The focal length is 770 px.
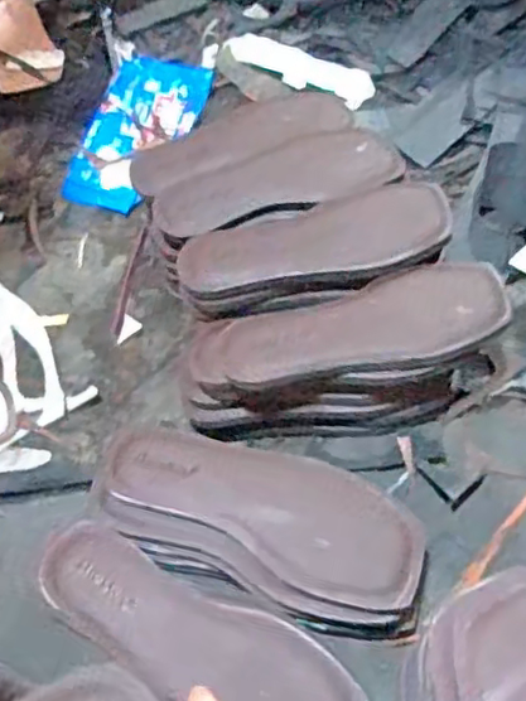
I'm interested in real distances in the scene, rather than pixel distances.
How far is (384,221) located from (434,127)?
280 millimetres

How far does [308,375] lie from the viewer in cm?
63.0

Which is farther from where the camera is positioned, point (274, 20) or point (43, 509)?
point (274, 20)

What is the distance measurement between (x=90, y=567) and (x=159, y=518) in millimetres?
61

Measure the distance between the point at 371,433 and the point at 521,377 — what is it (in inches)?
6.12

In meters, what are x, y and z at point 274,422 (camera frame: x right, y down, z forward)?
(0.009, 0.061, 0.660)

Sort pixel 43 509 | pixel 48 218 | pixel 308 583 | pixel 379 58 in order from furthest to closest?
1. pixel 379 58
2. pixel 48 218
3. pixel 43 509
4. pixel 308 583

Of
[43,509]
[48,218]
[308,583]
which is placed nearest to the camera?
[308,583]

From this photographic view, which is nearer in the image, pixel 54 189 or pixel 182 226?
pixel 182 226

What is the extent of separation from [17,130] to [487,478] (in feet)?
2.215

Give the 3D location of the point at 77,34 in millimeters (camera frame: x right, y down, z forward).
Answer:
(-249, -423, 1005)

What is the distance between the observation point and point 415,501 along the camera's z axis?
2.135 ft

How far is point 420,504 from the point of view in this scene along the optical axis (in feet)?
2.129

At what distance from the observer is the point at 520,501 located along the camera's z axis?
0.642m

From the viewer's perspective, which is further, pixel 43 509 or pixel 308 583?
pixel 43 509

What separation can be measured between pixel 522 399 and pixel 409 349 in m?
0.143

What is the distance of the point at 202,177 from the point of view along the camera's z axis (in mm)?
722

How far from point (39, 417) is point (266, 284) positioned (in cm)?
25.6

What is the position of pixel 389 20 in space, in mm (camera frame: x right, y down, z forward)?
(160, -418, 954)

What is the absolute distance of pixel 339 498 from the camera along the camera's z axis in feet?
1.875

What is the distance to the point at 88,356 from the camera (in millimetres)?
766

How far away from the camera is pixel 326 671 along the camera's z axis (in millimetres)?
532

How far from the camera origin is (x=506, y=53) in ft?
2.925
